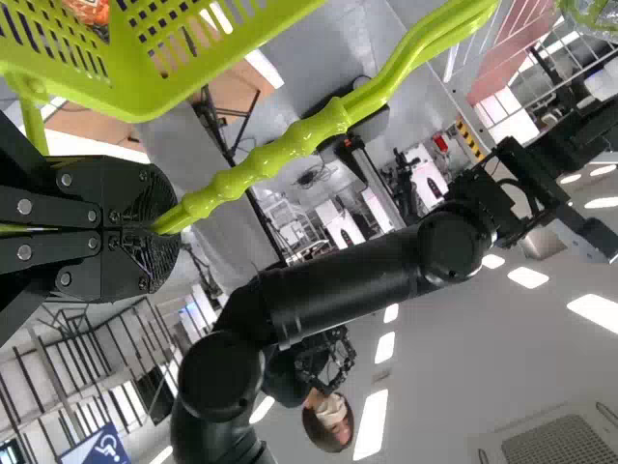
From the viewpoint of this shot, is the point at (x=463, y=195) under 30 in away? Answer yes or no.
yes
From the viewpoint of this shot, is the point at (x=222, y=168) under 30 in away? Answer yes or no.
no
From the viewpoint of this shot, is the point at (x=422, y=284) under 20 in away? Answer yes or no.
yes
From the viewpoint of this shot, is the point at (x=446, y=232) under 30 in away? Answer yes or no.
yes
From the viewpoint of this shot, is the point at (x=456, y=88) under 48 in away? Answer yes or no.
yes
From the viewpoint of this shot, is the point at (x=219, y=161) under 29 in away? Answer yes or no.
no
